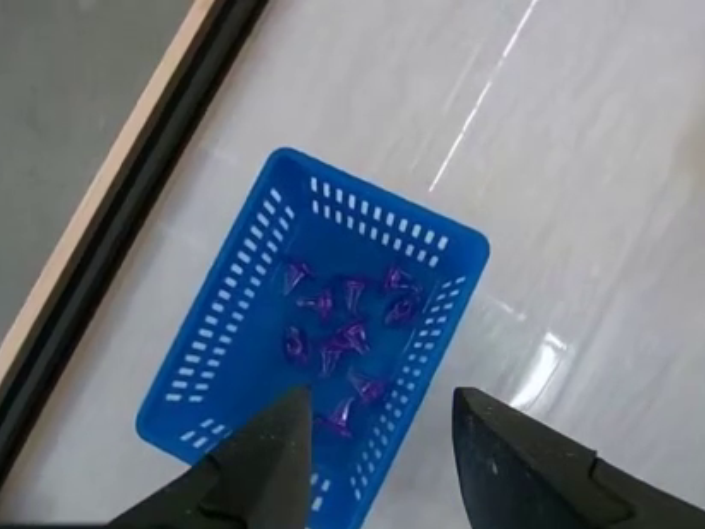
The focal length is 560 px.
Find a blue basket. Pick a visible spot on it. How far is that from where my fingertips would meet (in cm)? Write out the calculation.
Where the fingertips would meet: at (384, 410), depth ≈ 11.0 cm
Blue basket: at (230, 363), depth ≈ 30.5 cm
Forward = object depth − fingertip depth = 30.5 − 11.0 = 19.5 cm
Right of the fingertips ≈ -6.7 cm
Down from the fingertips ≈ 0.8 cm
Total distance = √(forward² + right² + down²) = √(19.5² + (-6.7)² + 0.8²) = 20.6 cm
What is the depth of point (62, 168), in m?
1.233
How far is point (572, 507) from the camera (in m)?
0.063
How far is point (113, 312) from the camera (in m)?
0.323
